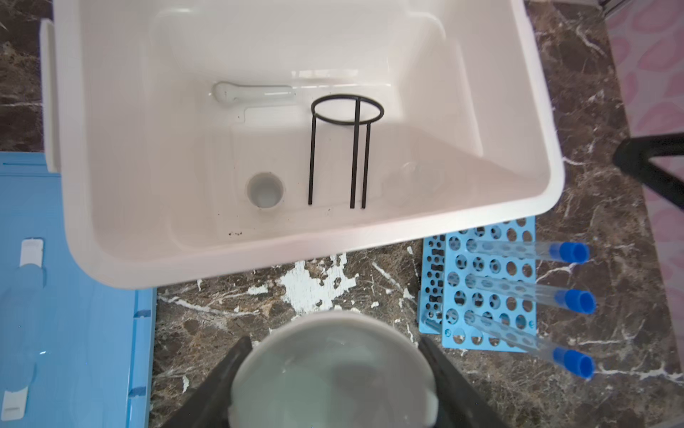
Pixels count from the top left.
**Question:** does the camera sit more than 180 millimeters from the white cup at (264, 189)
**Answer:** yes

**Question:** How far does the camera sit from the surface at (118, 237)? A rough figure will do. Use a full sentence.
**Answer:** The estimated depth of the surface at (118, 237) from the camera is 134 millimeters.

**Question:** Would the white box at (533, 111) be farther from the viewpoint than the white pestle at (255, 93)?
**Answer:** no

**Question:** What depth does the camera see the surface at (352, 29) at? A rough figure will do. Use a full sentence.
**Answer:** Relative to the camera, the surface at (352, 29) sits at a depth of 274 millimeters.

